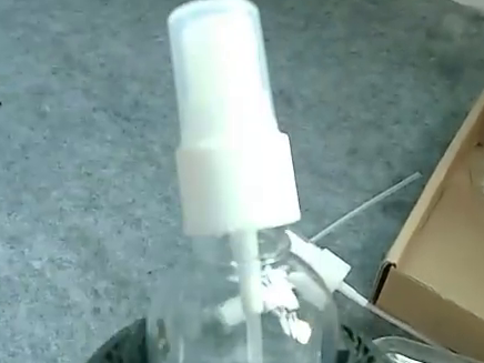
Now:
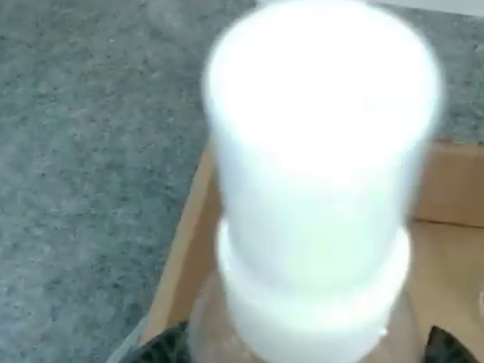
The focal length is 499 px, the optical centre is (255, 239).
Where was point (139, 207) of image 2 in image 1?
[407, 127]
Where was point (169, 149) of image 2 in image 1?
[430, 102]
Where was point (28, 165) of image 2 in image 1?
[341, 87]
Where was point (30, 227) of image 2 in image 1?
[340, 119]
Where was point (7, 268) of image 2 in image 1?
[325, 135]
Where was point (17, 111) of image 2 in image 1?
[336, 56]
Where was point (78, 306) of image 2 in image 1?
[365, 165]
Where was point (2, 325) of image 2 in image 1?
[321, 161]
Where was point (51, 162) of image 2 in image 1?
[355, 89]
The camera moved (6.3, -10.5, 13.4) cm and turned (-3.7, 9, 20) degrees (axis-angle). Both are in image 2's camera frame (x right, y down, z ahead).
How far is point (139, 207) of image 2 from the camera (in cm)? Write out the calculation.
Match in image 1: (407, 127)
Lens distortion: small
Without the rotation = (407, 127) rotated by (3.7, -9, -20) degrees = (276, 65)
Parallax in y = 65 - 207 = -142 px
Pixels from centre = 65 - 239 = -174 px
Depth = (focal length * move down - pixels from centre * move ahead) / parallax = (499 * (-10.5) - (-174) * 13.4) / (-142) = (-5239.5 - (-2331.6)) / (-142) = -2907.9 / (-142) = 20.5 cm
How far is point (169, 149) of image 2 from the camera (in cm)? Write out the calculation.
Match in image 1: (430, 102)
Lens distortion: small
Without the rotation = (430, 102) rotated by (3.7, -9, -20) degrees = (289, 34)
Parallax in x = 289 - 169 = 120 px
Pixels from centre = 289 - 255 = 34 px
Depth = (focal length * move right - pixels from centre * move ahead) / parallax = (499 * 6.3 - 34 * 13.4) / 120 = (3143.7 - 455.6) / 120 = 2688.1 / 120 = 22.4 cm
